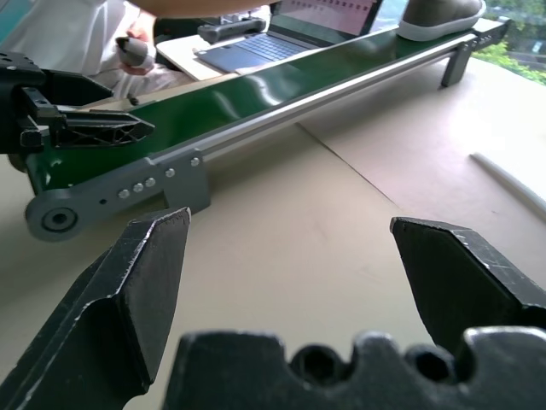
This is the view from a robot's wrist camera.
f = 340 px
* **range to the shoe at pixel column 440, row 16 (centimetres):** 43.3
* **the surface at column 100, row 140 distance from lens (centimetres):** 25.1
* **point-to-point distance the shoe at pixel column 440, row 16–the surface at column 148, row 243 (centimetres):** 50.8
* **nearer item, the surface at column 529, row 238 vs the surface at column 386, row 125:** surface at column 529, row 238
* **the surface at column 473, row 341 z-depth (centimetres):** 5.1
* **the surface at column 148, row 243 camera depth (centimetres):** 7.0
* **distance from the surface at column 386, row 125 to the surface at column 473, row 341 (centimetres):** 43.0
